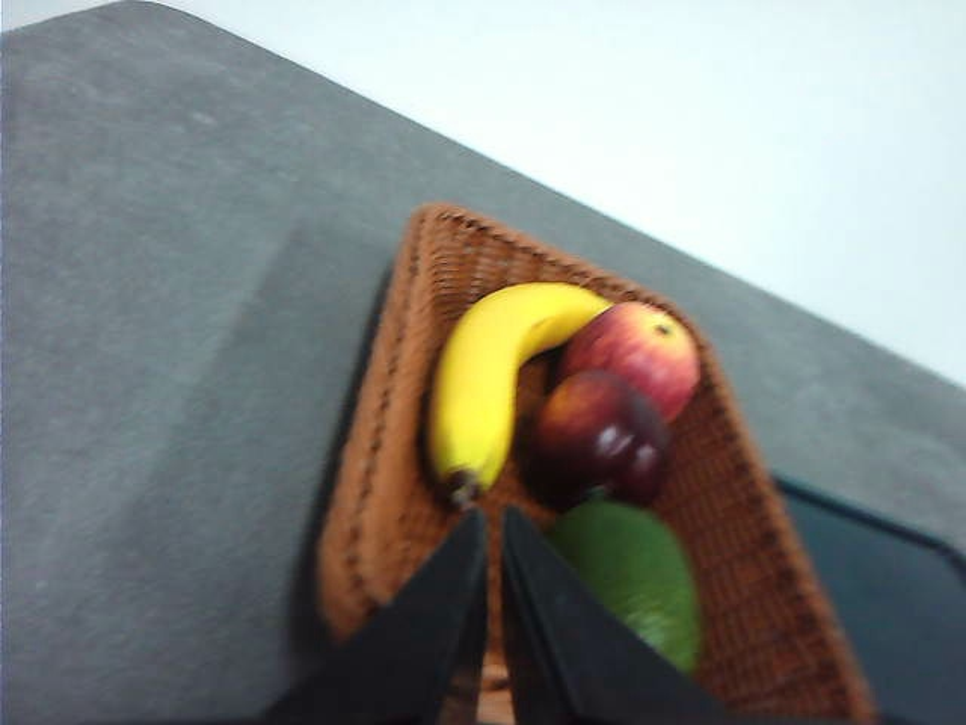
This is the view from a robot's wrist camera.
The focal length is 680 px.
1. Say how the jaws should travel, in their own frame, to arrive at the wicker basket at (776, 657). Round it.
It's 4 in to the right, 5 in down and 4 in forward in the gripper's frame.
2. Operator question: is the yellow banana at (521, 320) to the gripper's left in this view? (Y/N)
N
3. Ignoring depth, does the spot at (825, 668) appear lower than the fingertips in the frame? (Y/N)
Y.
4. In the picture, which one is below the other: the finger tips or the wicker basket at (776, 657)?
In the picture, the wicker basket at (776, 657) is below the finger tips.
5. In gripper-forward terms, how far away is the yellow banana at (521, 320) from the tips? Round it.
The yellow banana at (521, 320) is 10 in ahead.
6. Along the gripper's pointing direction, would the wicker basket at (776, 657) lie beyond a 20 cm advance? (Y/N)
N
